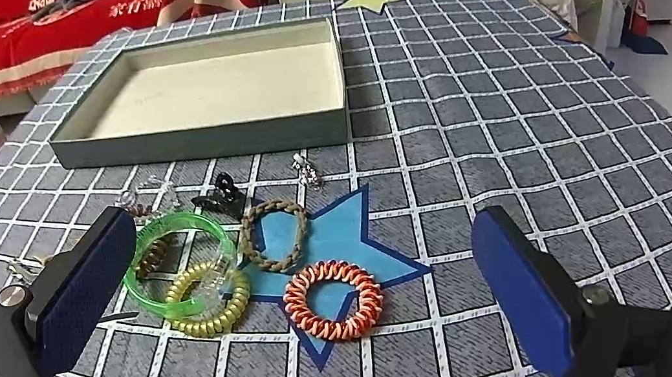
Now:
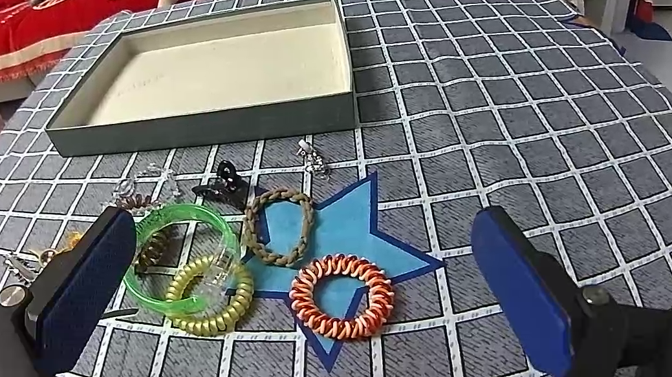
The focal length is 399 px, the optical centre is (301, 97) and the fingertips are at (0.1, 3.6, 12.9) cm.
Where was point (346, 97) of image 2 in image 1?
[339, 113]
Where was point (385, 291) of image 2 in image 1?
[374, 294]
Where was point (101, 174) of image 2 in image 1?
[103, 185]
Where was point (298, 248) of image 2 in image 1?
[292, 255]
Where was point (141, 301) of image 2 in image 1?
[141, 304]
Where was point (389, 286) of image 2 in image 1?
[378, 290]
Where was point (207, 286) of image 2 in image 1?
[205, 289]
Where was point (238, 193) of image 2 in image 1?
[236, 204]
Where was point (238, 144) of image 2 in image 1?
[235, 158]
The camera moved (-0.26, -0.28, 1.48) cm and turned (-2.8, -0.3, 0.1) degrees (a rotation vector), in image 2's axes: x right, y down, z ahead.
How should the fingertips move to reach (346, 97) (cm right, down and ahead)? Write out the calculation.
Match in image 1: (339, 113)
Lens distortion: small
Without the rotation = (339, 113) rotated by (2.8, 0.3, -0.1) degrees = (341, 93)
Shift in x = 341 - 346 = -5 px, too small to triangulate
Estimated depth ≈ 30.2 cm
Right of the camera = (x - centre x) · depth / focal length = (346 - 301) · 30.2 / 399 = 3.4 cm
Down from the camera = (y - centre y) · depth / focal length = (97 - 97) · 30.2 / 399 = 0.0 cm
From the fingertips = (right, down, depth) - fingertips = (3.4, 0.0, 30.2) - (0.1, 3.6, 12.9) = (3.3, -3.6, 17.3) cm
Between the fingers? no
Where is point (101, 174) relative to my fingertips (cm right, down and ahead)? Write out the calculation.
Match in image 1: (103, 185)
Lens distortion: too large to triangulate
Estimated depth ≈ 31.7 cm
Right of the camera ≈ -17.8 cm
Down from the camera ≈ 6.8 cm
From the fingertips = (right, down, depth) - fingertips = (-17.8, 6.8, 31.7) - (0.1, 3.6, 12.9) = (-17.9, 3.2, 18.8) cm
Between the fingers? no
